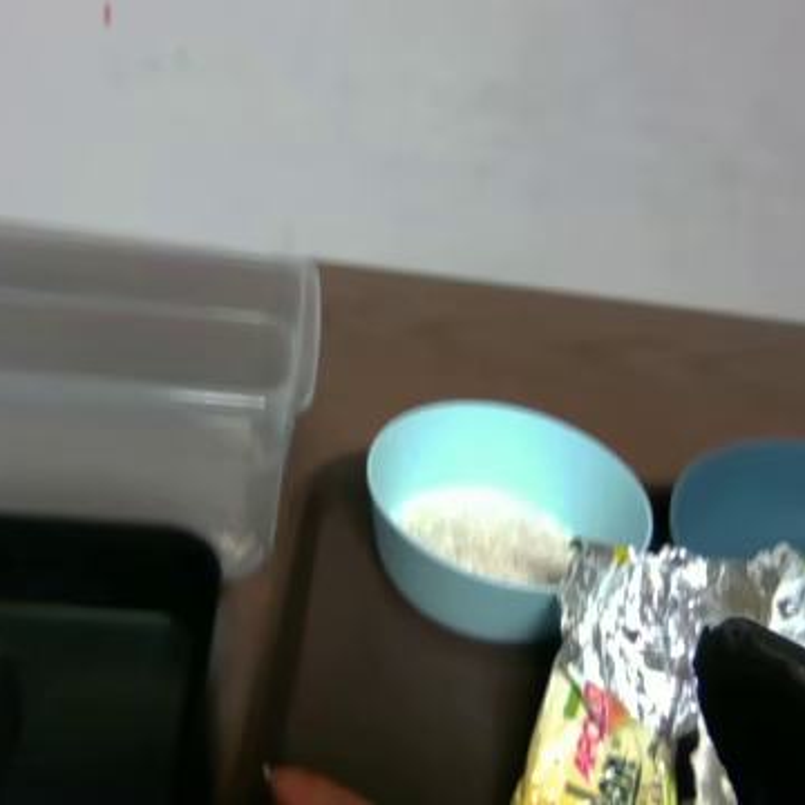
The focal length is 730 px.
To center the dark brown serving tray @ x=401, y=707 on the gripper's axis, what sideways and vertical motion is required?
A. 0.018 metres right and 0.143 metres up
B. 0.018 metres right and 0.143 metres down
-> B
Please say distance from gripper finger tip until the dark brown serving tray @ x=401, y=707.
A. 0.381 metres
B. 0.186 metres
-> B
